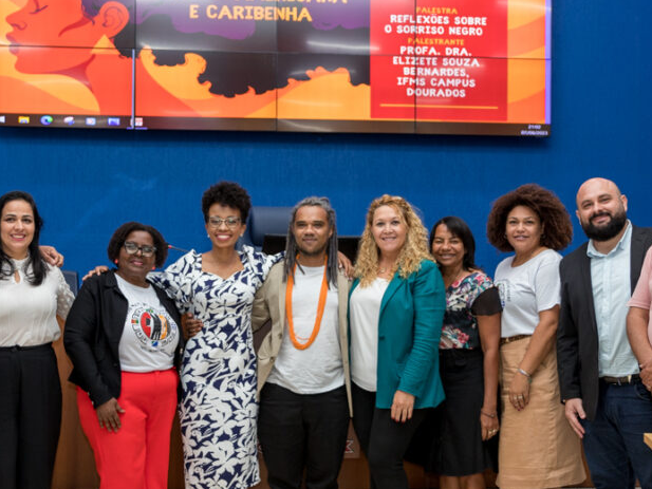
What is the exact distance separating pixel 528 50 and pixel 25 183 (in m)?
3.66

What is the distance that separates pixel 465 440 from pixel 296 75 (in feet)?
10.5

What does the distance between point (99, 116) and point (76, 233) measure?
85 centimetres

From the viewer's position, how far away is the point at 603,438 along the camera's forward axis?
3.08 m

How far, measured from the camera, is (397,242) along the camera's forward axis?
10.9ft

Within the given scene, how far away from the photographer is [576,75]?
6.12 m

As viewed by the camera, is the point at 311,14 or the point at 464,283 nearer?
the point at 464,283

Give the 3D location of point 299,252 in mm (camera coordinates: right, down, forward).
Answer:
(-109, 35, 3391)

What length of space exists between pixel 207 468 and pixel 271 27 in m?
3.44

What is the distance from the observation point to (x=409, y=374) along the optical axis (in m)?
3.16

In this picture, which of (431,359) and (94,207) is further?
(94,207)

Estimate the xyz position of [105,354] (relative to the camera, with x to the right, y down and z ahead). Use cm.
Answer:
(-85, 42, 314)

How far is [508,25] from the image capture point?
5.88 metres

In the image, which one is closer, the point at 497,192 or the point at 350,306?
the point at 350,306

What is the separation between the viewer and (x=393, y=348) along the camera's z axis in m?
3.19

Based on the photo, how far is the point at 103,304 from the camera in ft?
10.4

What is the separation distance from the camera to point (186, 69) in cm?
568

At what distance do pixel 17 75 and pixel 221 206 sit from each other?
302 centimetres

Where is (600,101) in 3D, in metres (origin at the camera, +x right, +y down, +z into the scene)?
(2.02, -1.05, 6.13)

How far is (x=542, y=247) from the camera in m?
3.44

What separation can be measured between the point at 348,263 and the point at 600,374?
1076 mm
